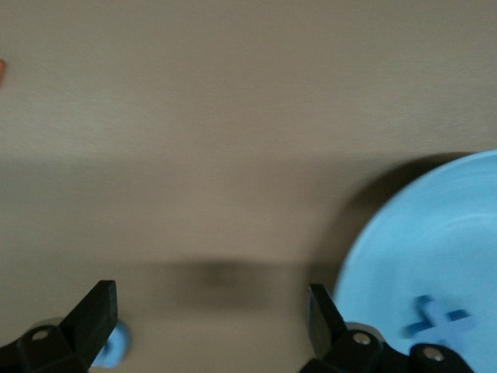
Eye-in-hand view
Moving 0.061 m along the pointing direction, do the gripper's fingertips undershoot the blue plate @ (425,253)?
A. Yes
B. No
B
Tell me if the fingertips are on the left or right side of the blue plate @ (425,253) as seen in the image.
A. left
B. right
A
